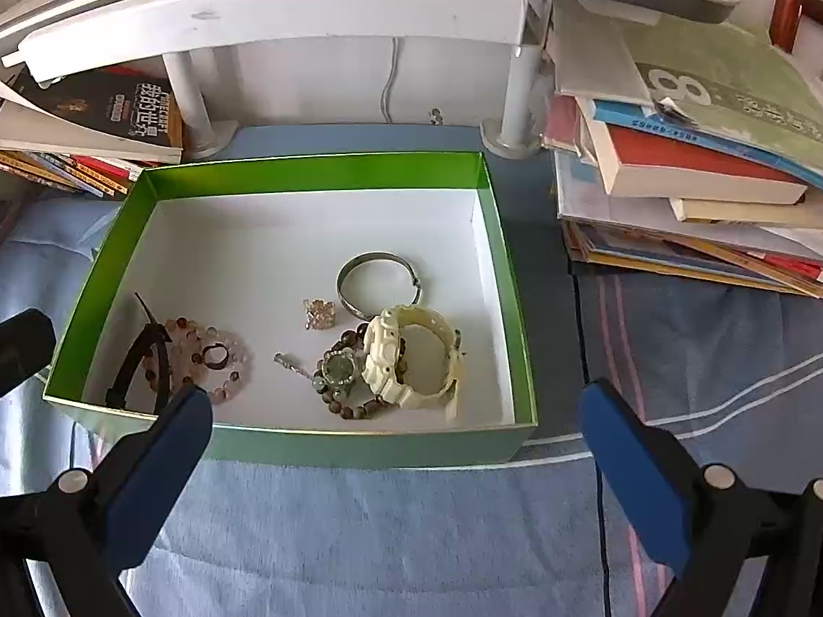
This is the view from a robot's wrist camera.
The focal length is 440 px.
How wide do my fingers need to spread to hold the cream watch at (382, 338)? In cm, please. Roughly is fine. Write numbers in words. Six centimetres
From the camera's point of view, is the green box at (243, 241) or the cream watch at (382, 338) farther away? The green box
